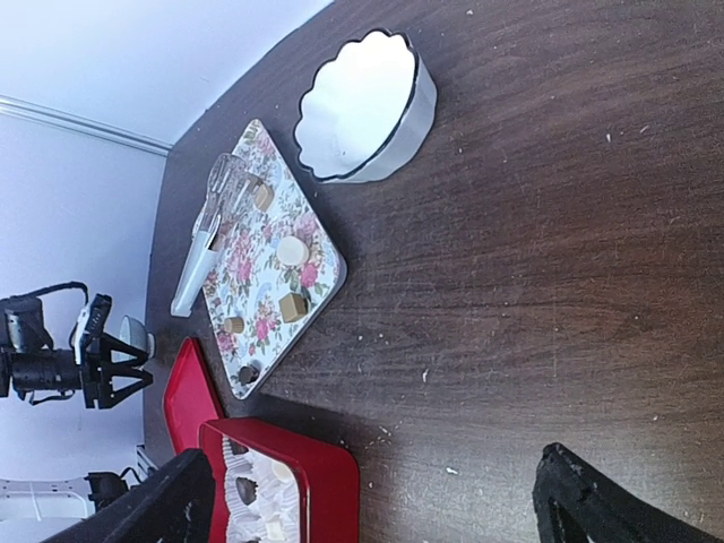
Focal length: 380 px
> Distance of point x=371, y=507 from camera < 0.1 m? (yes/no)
no
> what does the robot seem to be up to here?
sorting or moving small objects
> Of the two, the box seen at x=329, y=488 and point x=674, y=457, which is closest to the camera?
point x=674, y=457
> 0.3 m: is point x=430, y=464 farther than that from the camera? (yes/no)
no
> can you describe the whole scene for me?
a dark wood-grain table holds a white scalloped bowl with a dark rim, a floral board with several small pieces on it, and a red container with more pieces inside. a clear-ended utensil with a pale handle rests partly on the board. a black robotic gripper shows up at the left, and two dark gripper fingers poke in at the bottom.
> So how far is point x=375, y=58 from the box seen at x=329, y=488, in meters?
0.352 m
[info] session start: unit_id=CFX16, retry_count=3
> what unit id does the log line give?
CFX16
